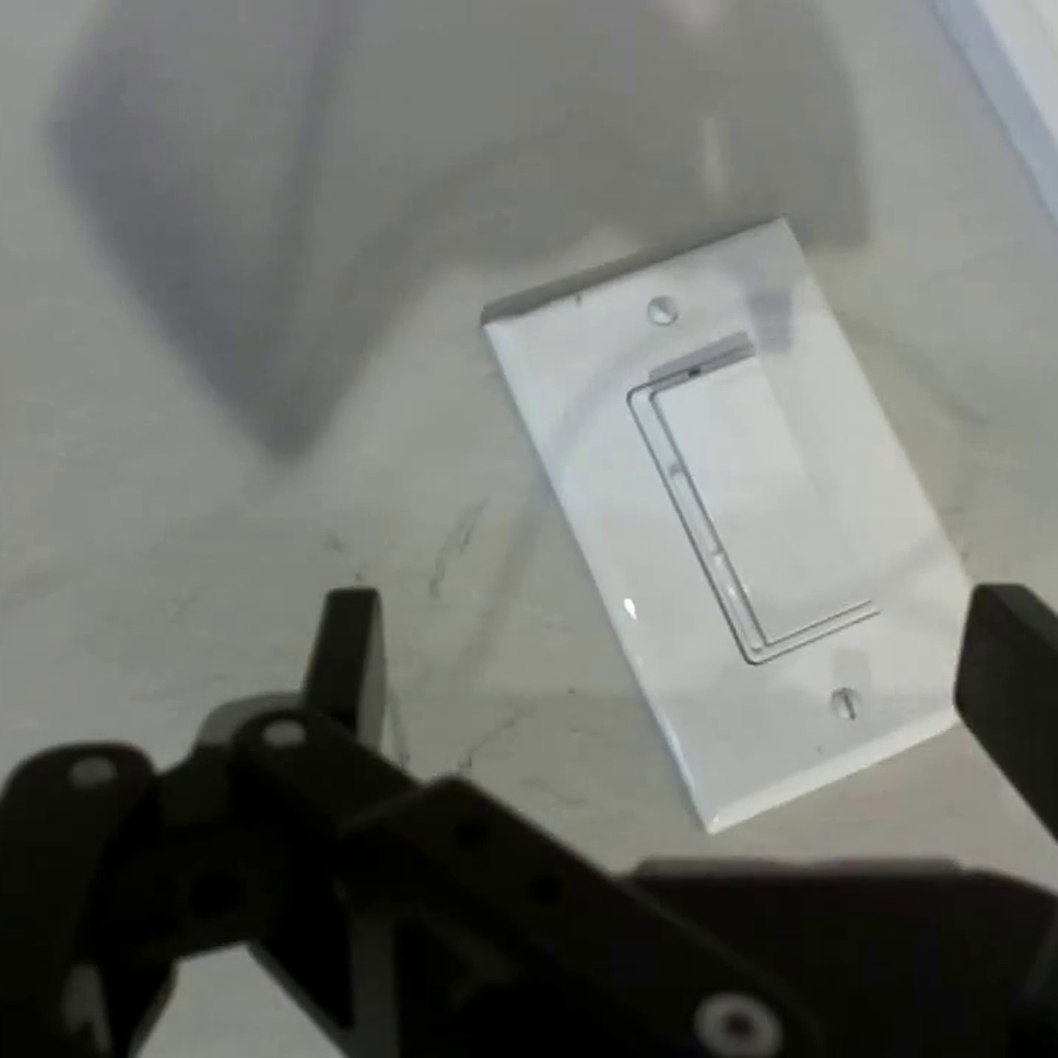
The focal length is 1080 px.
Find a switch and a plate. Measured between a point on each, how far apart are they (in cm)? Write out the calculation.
Switch: at (736, 520), depth ≈ 23.2 cm
Plate: at (604, 456), depth ≈ 23.4 cm
Offset across the image ≈ 3.1 cm
Depth offset = 23.4 − 23.2 = 0.2 cm
Distance = √(offset across the image² + depth offset²) = √(3.1² + 0.2²) = 3.1 cm
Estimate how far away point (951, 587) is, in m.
0.236
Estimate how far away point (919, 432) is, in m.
0.248
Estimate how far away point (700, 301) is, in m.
0.243
